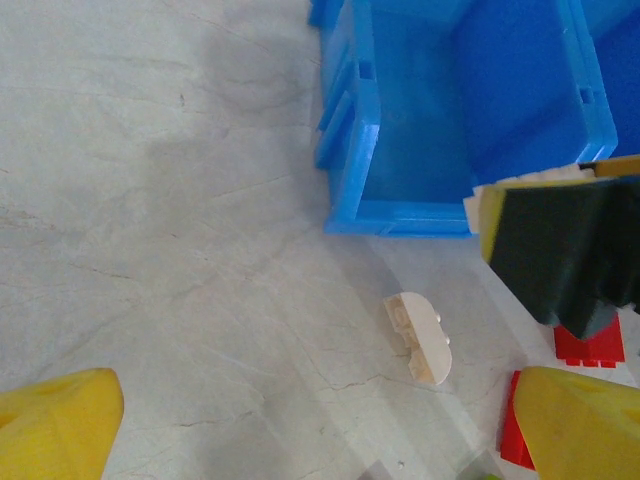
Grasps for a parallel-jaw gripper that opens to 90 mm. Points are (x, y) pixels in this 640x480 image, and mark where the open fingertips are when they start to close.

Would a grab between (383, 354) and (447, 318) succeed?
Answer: Yes

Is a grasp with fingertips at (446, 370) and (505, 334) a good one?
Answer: No

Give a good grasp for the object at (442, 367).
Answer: [[403, 281], [421, 397]]

